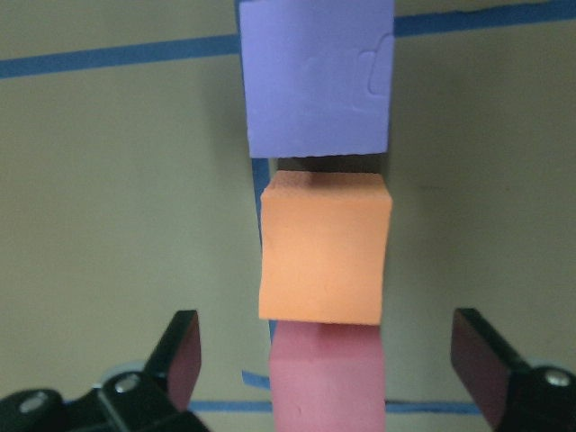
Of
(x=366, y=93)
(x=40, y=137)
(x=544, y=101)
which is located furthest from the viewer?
(x=40, y=137)

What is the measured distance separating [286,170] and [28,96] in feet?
0.46

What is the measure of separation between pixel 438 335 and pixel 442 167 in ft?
0.32

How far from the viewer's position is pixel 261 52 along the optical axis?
0.14 meters

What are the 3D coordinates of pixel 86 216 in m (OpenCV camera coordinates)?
(-0.117, 0.001, 0.236)

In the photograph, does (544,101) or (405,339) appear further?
(405,339)

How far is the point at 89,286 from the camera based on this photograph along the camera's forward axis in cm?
25.1

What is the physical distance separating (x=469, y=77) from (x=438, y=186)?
54 mm

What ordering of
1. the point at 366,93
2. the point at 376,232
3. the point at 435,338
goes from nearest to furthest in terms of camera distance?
the point at 366,93, the point at 376,232, the point at 435,338

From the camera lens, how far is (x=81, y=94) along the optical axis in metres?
0.21

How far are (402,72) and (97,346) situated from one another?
0.788ft

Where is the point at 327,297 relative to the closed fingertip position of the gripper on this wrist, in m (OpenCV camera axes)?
(0.002, -0.003, 0.021)

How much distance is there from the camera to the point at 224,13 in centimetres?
19.7

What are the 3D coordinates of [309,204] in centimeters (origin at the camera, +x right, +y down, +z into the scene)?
(0.6, -0.4, 17.0)

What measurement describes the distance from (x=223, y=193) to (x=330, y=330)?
3.55 inches

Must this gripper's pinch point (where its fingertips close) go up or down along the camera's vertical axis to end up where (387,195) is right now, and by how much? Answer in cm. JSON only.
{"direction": "up", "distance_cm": 4.6}

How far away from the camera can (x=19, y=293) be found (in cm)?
25.7

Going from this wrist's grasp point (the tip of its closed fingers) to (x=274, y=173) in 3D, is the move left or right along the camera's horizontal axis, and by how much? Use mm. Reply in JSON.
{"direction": "left", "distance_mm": 22}

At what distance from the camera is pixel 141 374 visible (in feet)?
0.34

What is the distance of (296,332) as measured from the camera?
202 millimetres

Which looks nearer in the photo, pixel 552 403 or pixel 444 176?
pixel 552 403

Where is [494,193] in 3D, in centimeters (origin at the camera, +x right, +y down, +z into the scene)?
(10.2, -1.1, 21.6)

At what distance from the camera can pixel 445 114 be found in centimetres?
20.5

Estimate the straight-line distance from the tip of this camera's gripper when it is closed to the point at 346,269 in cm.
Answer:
2.5

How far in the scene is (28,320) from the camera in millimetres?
263

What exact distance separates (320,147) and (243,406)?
0.652ft
